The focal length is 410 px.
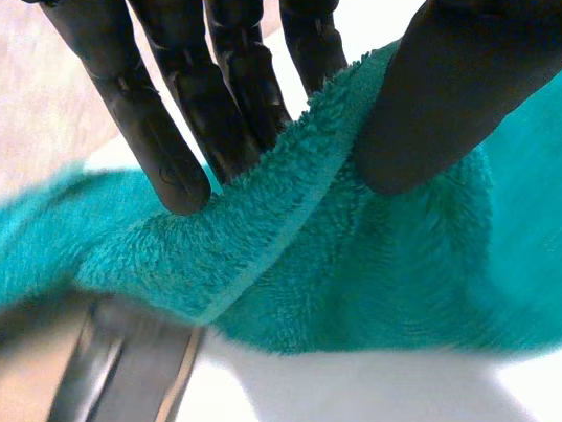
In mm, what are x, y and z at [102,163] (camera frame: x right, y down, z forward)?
(-236, -62, 547)

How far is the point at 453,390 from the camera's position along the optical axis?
0.449 ft

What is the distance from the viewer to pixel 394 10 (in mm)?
432

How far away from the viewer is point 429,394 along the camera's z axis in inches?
5.45

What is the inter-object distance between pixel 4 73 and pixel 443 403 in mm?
603

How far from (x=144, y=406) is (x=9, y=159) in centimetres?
51.2

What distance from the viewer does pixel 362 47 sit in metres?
0.395

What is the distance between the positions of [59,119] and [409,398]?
1.893 feet

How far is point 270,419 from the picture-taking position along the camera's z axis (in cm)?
15.3

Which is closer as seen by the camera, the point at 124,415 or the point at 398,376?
the point at 398,376

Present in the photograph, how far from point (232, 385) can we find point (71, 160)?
0.520 metres

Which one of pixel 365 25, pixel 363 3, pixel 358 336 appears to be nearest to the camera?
pixel 358 336

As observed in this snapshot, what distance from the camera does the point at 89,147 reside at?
59.0 centimetres

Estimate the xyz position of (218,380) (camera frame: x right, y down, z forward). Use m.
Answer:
(-0.027, 0.073, 0.177)

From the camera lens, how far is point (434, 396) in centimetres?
13.8

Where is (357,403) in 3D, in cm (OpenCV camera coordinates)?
(2.7, 6.8, 14.5)

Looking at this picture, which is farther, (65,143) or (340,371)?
(65,143)

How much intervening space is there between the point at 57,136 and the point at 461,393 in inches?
23.27

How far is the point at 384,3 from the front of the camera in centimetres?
47.5

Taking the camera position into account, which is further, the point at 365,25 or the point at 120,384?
the point at 365,25

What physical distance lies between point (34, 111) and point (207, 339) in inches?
19.63

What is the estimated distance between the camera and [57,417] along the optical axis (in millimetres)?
176

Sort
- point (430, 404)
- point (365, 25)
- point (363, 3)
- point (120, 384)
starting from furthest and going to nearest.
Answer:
point (363, 3), point (365, 25), point (120, 384), point (430, 404)
